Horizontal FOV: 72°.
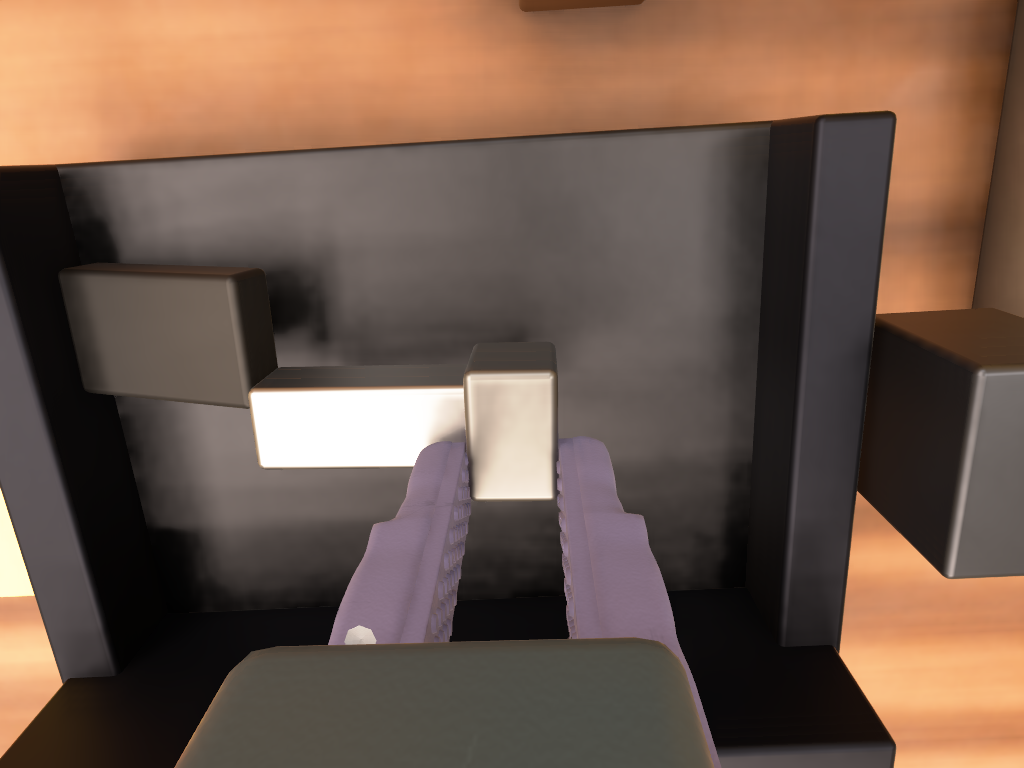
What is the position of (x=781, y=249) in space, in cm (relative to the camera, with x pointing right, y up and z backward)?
(6.9, 3.4, -17.9)

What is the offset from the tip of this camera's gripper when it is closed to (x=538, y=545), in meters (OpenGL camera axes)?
(0.008, -0.030, -0.054)

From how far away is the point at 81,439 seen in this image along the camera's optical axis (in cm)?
19.0

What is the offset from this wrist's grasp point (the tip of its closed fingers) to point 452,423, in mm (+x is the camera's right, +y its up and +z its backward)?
(-14, 12, 3)

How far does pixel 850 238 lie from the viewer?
16.1 cm

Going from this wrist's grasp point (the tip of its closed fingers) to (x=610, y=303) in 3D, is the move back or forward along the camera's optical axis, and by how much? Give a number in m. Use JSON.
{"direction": "forward", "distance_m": 0.030}

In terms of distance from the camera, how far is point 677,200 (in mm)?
188

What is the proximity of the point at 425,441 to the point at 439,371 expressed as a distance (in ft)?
0.061

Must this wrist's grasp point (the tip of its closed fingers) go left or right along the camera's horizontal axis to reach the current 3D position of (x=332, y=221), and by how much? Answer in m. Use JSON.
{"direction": "left", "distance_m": 0.049}

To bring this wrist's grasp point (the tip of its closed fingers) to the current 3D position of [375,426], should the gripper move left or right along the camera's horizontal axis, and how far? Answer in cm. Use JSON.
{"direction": "left", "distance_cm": 3.3}

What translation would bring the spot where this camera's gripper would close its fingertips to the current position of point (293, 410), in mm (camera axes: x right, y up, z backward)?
(-52, 15, 3)

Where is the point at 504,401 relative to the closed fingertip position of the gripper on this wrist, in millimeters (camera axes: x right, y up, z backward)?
(-2, 17, 13)

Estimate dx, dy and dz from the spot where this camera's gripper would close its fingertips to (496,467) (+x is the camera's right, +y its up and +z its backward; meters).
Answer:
(-0.004, 0.002, 0.008)

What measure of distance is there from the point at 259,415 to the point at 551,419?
0.069m

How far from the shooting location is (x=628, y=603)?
0.335 ft

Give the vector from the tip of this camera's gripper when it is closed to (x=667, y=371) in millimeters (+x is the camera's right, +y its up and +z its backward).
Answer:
(45, 24, -36)

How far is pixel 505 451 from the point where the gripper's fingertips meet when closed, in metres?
0.011

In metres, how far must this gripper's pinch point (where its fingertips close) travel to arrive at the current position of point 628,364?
0.055

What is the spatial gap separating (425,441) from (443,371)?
0.019 m

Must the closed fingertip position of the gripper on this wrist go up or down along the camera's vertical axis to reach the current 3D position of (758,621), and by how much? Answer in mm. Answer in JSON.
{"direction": "down", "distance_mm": 50}
